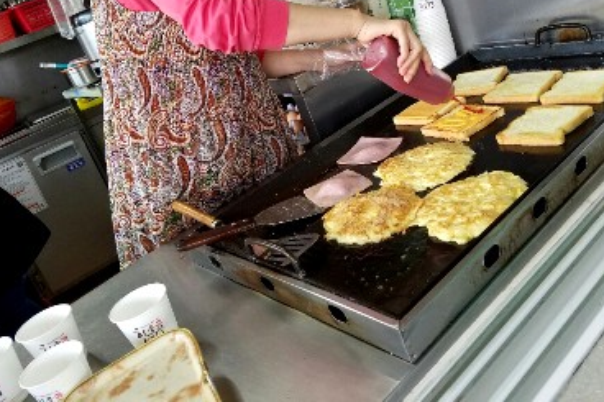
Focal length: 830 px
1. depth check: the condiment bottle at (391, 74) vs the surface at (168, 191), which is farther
the surface at (168, 191)
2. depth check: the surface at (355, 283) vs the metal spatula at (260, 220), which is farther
the metal spatula at (260, 220)
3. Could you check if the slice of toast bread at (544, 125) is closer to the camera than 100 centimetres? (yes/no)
no
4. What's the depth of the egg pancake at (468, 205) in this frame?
109.3 centimetres
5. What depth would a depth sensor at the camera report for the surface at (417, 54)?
113.6 centimetres
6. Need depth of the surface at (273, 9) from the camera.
111.0 centimetres
